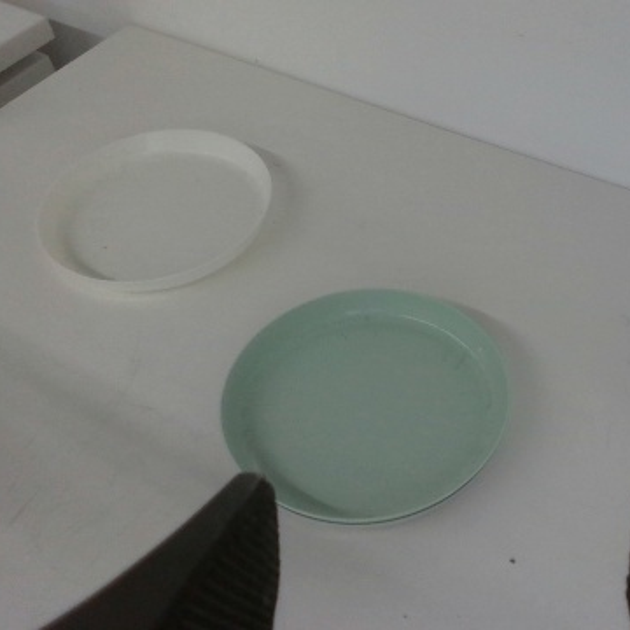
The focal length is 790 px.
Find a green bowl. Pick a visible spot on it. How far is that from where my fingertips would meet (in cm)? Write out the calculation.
Where the fingertips would meet: pixel (451, 532), depth ≈ 11.9 cm
Green bowl: pixel (364, 406), depth ≈ 51.7 cm
Ahead = object depth - fingertip depth = 51.7 - 11.9 = 39.8 cm
Right of the fingertips ≈ -3.2 cm
Down from the fingertips ≈ 2.5 cm
Total distance = √(ahead² + right² + down²) = √(39.8² + (-3.2)² + 2.5²) = 40.0 cm
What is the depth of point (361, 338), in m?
0.56
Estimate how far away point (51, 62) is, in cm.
97.5
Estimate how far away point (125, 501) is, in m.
0.48
